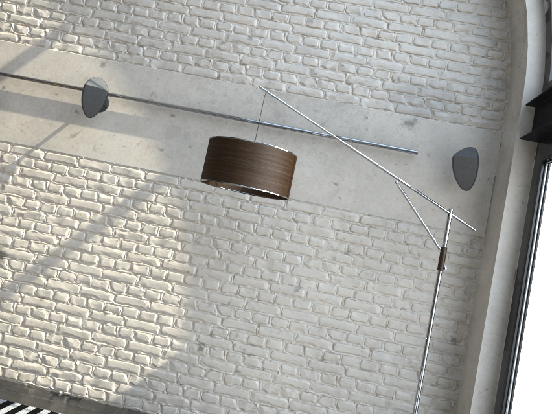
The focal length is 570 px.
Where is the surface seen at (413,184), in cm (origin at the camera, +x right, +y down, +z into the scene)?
(100, -16, 417)

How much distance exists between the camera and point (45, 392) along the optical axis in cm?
420

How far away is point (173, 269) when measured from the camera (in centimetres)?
426

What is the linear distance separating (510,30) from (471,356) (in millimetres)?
2378

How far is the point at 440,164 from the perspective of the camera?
4.17m

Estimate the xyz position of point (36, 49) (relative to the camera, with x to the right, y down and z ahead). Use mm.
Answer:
(-1877, -1235, 4472)

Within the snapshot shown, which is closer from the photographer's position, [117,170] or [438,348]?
[438,348]

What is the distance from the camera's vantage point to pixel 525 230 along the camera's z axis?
3684 mm

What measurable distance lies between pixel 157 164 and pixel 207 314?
3.87ft

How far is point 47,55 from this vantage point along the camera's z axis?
14.6 ft

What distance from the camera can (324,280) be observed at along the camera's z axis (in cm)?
418

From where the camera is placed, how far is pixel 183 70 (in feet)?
14.3

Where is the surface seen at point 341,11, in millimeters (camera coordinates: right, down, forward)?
(497, -1489, 4317)

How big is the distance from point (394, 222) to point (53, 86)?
281cm

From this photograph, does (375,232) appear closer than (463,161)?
No

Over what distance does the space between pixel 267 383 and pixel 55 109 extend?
261 cm

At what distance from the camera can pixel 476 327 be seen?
3909mm

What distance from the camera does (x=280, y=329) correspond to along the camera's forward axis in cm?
418

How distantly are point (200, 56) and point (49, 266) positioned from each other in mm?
1956

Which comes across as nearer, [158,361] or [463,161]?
[463,161]

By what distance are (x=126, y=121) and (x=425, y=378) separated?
2.89 metres
